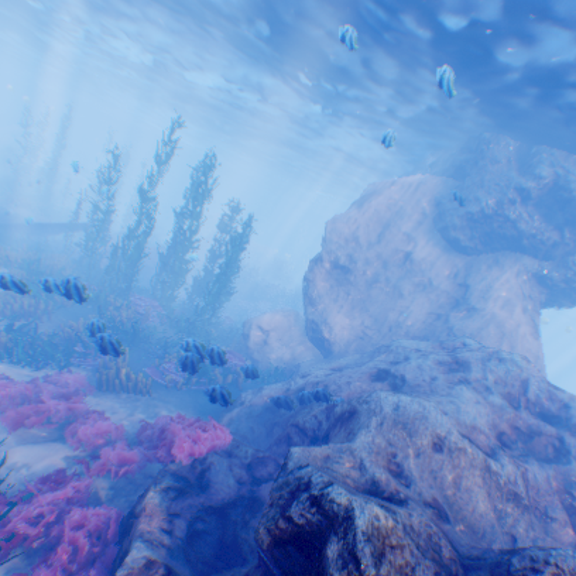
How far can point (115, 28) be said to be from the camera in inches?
1046

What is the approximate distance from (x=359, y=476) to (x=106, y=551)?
4038 millimetres

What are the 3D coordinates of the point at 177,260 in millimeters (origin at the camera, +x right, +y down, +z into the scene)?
(-4607, -1022, 19769)

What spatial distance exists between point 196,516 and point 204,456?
1106 mm

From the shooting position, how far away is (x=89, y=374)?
13.9 meters

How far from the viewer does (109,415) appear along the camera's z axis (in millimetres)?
10312

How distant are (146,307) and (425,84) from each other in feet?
42.6

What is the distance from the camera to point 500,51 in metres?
12.4

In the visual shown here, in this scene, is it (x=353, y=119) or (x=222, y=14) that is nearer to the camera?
(x=222, y=14)

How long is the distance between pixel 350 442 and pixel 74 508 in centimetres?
462

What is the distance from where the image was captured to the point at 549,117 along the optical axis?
14.5 meters

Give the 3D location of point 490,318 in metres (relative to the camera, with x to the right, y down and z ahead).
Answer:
(7.10, 1.12, 15.27)

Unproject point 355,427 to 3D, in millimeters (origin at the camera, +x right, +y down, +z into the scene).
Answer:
(1182, 2440, 7542)

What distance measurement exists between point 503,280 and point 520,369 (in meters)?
6.08

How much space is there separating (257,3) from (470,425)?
14.9 metres

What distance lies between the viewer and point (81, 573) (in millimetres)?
6472

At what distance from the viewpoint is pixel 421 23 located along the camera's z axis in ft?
42.2

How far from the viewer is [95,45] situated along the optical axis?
1280 inches

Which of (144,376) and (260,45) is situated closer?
(144,376)

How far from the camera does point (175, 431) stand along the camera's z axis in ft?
27.4

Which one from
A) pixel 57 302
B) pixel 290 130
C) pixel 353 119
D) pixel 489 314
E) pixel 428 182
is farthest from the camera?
pixel 290 130

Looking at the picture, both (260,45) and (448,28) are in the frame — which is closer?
(448,28)

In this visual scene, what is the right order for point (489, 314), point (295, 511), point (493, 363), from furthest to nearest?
point (489, 314), point (493, 363), point (295, 511)
